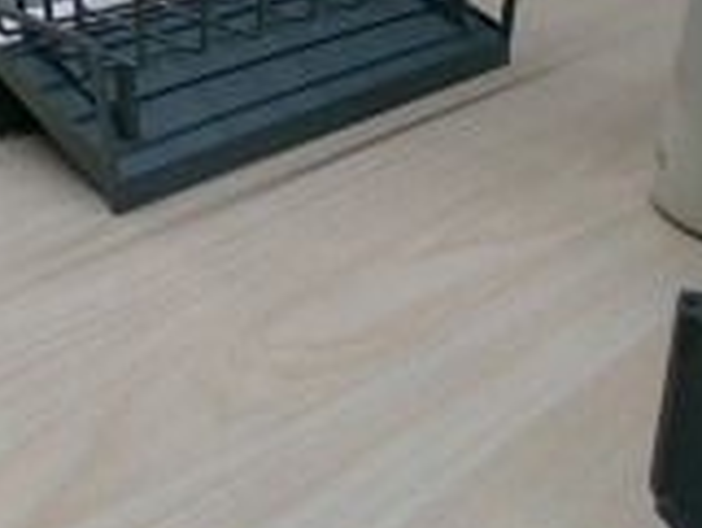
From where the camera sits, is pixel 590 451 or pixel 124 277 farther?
pixel 124 277

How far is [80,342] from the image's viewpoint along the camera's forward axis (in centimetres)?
25.8

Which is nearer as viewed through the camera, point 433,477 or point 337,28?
point 433,477

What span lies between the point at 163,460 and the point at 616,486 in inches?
4.08

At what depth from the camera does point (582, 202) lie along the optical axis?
344 mm

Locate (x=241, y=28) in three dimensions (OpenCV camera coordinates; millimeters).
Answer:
(-48, -101, 406)

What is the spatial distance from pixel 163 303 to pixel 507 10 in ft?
0.84

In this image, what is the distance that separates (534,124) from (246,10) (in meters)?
0.13

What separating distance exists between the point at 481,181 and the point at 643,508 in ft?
0.54

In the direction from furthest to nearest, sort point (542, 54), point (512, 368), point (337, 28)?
point (542, 54)
point (337, 28)
point (512, 368)

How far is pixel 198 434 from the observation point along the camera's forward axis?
0.751 feet

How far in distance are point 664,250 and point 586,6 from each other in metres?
0.29

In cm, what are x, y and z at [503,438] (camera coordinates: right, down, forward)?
(3.6, 4.2, 23.4)

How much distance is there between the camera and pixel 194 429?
0.754 ft

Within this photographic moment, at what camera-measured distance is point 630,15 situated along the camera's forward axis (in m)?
0.55

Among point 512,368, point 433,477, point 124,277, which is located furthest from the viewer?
point 124,277

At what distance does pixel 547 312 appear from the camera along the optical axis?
28.4cm

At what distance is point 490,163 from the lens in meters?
0.37

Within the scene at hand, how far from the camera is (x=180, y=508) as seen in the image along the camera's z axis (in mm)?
207

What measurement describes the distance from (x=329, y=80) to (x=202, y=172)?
8.0 centimetres

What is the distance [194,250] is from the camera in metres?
0.30

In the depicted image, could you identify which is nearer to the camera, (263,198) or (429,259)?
(429,259)

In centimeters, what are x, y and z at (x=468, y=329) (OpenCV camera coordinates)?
(3.2, 1.8, 27.3)
